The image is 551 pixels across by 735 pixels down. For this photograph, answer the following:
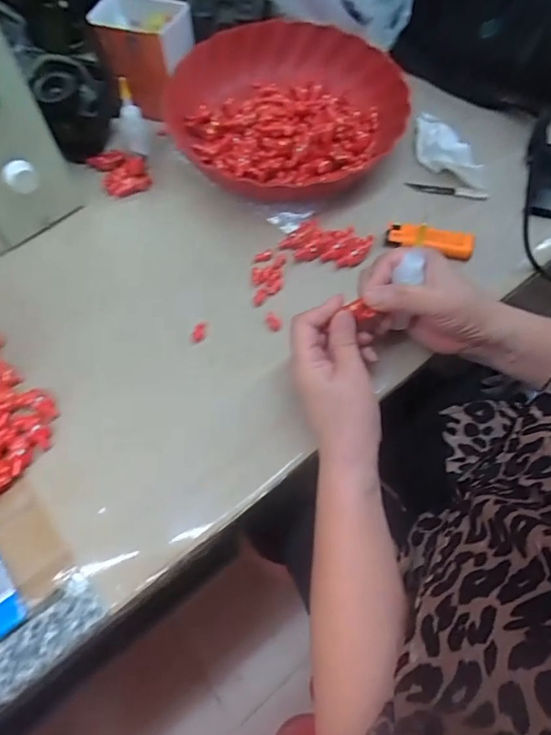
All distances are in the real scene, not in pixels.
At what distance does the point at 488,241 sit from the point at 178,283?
0.323 m

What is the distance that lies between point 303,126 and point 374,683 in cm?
50.9

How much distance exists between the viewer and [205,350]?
1.438ft

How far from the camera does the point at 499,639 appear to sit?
8.90 inches

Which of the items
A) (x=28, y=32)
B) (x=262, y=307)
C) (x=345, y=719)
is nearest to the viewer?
(x=345, y=719)

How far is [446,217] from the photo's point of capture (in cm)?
52.1

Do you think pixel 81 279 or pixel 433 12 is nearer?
pixel 81 279

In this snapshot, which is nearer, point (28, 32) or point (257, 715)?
point (28, 32)

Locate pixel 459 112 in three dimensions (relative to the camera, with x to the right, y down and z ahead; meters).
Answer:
(0.210, -0.290, 0.572)

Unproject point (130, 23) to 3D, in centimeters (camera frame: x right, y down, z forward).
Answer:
(-16.1, -38.4, 55.9)

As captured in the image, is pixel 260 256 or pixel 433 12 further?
pixel 433 12

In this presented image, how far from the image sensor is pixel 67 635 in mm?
343

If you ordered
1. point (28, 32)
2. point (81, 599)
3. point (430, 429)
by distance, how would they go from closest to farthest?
point (81, 599), point (430, 429), point (28, 32)

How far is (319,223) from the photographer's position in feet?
1.653

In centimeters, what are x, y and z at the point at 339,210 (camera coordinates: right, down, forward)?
(6.7, -16.4, 52.4)

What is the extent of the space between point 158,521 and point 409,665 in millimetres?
202

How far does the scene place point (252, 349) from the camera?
1.438 feet

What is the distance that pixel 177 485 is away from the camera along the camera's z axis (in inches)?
15.71

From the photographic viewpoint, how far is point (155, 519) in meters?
0.387

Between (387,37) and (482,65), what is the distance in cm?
11.2

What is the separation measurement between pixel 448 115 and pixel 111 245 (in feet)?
1.335

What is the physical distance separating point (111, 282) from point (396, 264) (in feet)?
0.915

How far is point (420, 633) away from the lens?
11.22 inches
